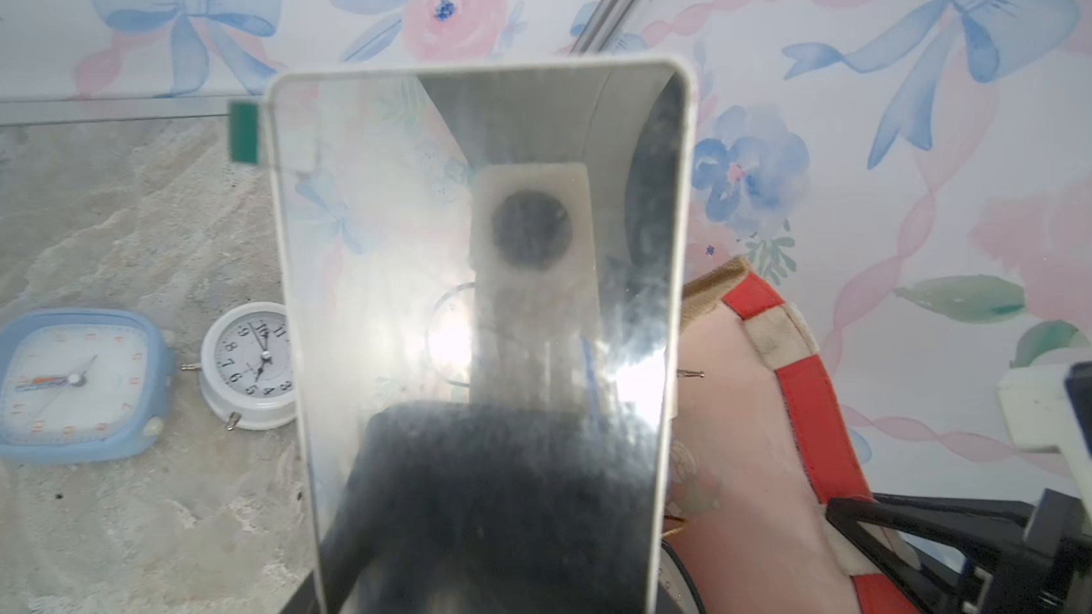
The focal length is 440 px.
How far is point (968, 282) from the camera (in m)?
0.42
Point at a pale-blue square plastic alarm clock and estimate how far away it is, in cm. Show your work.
Pixel: (70, 400)
Opposite edges: (71, 309), (71, 462)
Size in pixels = 462 − 309 = 153 px
Real size ≈ 9.5 cm
Depth = focal length × real size ÷ size in pixels = 440 × 9.5 ÷ 153 = 27.3 cm
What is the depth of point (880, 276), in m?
0.48
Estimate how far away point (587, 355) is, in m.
0.07
